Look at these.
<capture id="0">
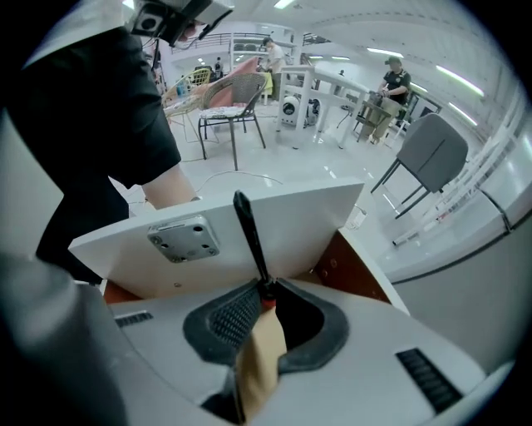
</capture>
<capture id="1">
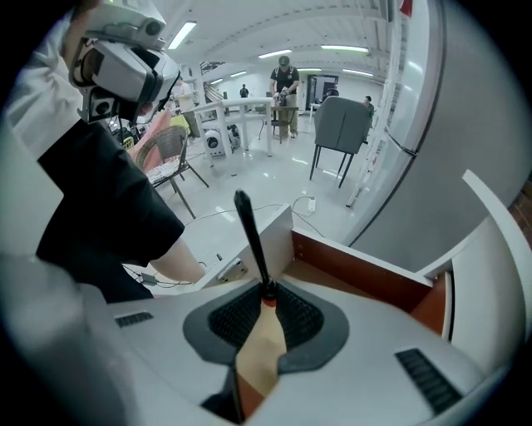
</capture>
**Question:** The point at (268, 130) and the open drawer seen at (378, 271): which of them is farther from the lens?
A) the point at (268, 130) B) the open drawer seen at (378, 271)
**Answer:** A)

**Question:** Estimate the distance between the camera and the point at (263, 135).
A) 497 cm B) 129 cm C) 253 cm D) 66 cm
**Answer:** C)

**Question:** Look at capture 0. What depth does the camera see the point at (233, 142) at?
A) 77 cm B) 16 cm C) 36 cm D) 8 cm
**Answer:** A)

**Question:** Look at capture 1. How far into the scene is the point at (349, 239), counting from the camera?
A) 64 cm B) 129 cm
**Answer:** A)

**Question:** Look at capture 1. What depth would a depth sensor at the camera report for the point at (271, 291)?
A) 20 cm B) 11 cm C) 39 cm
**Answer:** B)

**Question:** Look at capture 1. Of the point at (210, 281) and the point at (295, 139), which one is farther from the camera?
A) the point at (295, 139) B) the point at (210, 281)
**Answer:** A)

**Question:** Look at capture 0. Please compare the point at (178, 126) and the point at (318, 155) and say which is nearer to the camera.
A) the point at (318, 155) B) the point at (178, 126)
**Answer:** A)

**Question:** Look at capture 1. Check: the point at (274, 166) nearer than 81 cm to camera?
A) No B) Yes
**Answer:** A)

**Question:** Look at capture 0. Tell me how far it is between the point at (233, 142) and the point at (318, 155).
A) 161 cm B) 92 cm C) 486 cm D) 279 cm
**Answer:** B)

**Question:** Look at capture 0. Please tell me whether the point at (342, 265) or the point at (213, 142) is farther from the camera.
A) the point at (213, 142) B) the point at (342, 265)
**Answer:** A)

